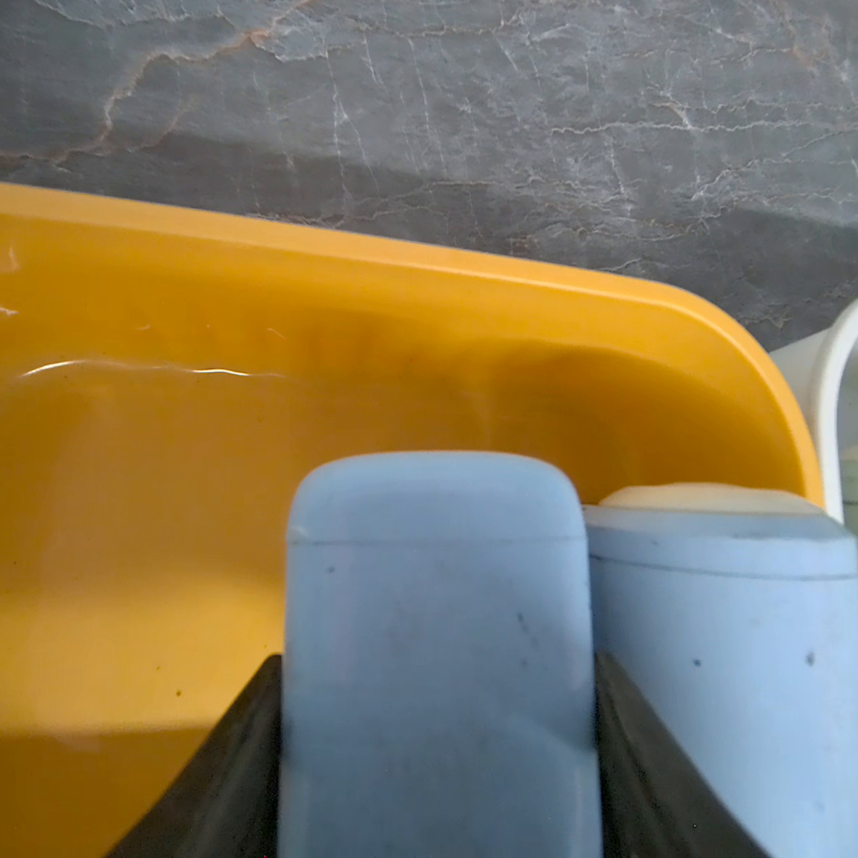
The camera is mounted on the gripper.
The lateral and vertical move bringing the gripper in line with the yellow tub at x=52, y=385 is 11.0 centimeters to the left and 3.3 centimeters up.
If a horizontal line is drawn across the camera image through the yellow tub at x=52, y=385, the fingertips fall below it.
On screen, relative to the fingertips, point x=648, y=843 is lower.
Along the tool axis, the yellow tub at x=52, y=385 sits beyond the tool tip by 6.6 centimeters.
